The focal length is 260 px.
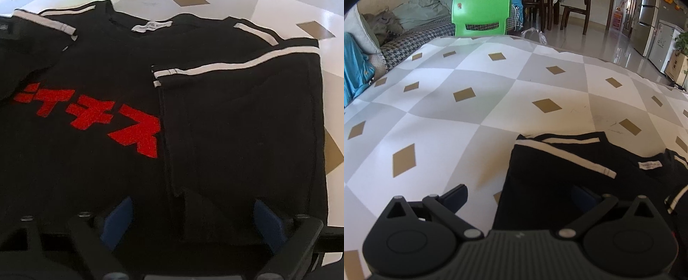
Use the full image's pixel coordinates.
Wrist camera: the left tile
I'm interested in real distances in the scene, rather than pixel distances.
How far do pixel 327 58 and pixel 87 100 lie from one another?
0.794 feet

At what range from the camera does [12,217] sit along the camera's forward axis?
15.6 cm

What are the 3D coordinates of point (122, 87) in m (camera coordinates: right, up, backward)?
(-0.041, 0.042, -0.209)

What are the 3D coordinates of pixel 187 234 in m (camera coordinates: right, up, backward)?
(0.009, -0.055, -0.146)

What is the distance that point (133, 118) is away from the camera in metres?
0.20

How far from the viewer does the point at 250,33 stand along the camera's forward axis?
23.5cm

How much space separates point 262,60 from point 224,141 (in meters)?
0.09

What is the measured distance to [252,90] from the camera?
19.7cm

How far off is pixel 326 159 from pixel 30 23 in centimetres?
30.1

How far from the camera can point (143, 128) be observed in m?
0.19

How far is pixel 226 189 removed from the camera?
0.16m

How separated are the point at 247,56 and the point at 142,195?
0.15 metres

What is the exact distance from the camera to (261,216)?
0.392ft

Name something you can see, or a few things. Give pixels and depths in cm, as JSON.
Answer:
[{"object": "black T-shirt", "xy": [105, 78], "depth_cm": 21.4}]

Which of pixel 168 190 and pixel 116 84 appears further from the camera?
pixel 116 84

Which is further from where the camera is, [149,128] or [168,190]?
[149,128]

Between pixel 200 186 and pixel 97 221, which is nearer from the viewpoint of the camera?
pixel 97 221

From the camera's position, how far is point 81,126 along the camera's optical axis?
0.19 metres
